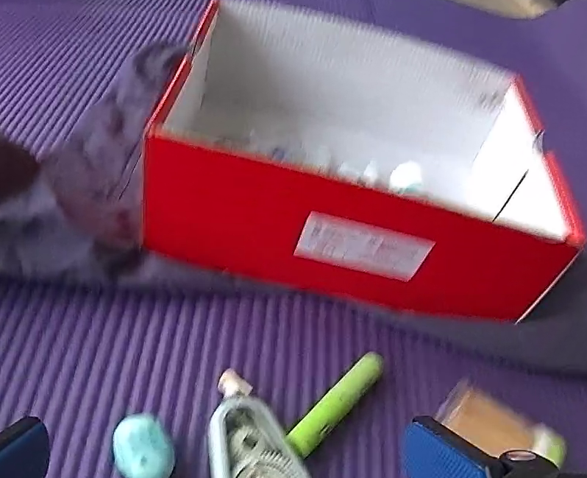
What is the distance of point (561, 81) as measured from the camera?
33.43 inches

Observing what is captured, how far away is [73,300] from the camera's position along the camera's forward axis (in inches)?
13.31

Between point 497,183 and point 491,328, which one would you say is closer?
point 491,328

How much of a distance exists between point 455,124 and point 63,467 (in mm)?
436

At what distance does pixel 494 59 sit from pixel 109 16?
23.47 inches

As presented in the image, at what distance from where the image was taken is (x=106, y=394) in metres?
0.30

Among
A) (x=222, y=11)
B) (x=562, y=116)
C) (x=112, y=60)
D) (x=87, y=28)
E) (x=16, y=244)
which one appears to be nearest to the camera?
(x=16, y=244)

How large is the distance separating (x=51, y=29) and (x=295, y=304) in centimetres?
50.1

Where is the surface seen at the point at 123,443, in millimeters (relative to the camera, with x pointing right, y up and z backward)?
(-86, -104, -259)

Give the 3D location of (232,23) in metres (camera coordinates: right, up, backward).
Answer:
(-0.048, 0.187, -0.450)

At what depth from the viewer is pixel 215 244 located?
0.35m

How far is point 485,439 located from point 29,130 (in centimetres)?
44.9

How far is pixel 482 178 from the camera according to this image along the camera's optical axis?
0.50 m

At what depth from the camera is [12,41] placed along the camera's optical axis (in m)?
0.58

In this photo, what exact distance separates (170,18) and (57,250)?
1.580 ft

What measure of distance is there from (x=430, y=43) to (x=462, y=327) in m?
0.57

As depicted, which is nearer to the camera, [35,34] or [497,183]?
[497,183]

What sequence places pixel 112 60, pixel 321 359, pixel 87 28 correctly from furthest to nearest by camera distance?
1. pixel 87 28
2. pixel 112 60
3. pixel 321 359

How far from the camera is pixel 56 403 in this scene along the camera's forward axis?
0.28m

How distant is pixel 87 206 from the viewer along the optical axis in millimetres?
358

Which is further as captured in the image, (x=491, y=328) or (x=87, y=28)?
(x=87, y=28)

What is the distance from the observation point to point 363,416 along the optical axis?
323 mm

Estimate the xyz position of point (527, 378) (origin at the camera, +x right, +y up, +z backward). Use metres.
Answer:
(0.175, -0.099, -0.372)
